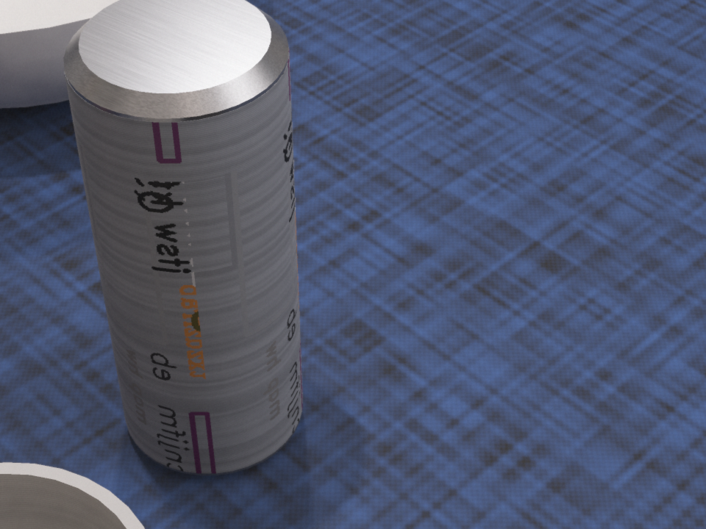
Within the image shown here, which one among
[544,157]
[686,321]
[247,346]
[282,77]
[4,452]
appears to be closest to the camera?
[282,77]

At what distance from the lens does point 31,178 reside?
0.49 m

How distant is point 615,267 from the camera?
455mm

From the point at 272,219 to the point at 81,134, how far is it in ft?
0.17

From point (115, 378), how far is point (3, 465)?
0.14 m

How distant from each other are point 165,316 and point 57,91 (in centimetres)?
16.8

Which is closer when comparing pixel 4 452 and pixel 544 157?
pixel 4 452

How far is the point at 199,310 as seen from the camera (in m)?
0.34

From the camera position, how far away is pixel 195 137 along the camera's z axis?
303 millimetres

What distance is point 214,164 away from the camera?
1.018 ft

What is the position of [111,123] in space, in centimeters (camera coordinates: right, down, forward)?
(-5.5, -3.2, 30.4)

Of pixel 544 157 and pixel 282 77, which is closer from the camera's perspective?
pixel 282 77

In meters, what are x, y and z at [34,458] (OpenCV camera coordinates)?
(-0.093, 0.057, 0.394)

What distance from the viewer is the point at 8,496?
0.28 m

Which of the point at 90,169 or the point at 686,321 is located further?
the point at 686,321

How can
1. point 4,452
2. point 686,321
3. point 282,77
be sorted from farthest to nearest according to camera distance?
point 686,321, point 4,452, point 282,77

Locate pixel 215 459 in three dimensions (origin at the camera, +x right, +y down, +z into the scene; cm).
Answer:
(-3.9, 5.5, 38.0)

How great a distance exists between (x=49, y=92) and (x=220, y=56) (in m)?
0.19

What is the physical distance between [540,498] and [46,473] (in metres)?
0.16

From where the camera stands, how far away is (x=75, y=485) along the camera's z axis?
27.8 centimetres

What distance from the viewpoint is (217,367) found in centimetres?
35.5

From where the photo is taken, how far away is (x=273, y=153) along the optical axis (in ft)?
1.05

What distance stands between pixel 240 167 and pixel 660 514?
6.30 inches
